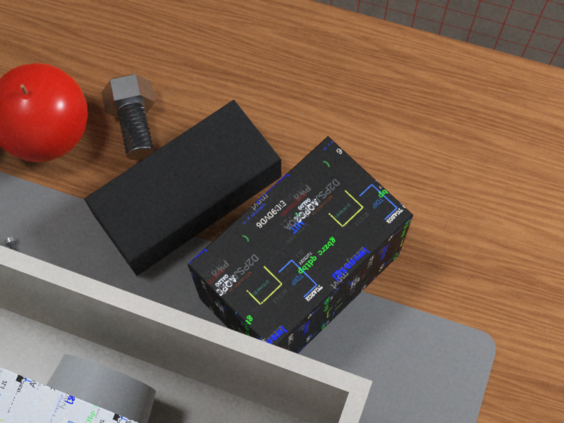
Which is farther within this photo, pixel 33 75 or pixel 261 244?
pixel 33 75

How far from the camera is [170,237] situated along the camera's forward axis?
0.658 meters

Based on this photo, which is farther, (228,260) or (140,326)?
(228,260)

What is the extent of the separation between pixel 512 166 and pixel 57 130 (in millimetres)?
314

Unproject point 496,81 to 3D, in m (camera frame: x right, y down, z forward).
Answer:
(0.156, -0.094, 0.727)

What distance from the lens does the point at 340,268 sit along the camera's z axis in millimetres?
591

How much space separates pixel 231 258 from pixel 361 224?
80 mm

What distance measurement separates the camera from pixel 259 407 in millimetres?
648

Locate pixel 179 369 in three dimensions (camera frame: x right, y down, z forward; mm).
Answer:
(-65, 100, 634)

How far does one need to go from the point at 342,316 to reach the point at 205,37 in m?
0.232

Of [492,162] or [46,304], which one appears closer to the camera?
[46,304]

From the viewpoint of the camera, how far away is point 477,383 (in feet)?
2.149

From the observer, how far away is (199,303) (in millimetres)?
674

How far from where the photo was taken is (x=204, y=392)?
0.652 m

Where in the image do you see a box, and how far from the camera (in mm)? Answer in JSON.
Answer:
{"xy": [185, 187], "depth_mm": 664}

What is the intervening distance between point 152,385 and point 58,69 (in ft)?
0.730

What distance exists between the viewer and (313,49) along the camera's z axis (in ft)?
2.418

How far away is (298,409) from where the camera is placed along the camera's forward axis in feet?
1.981
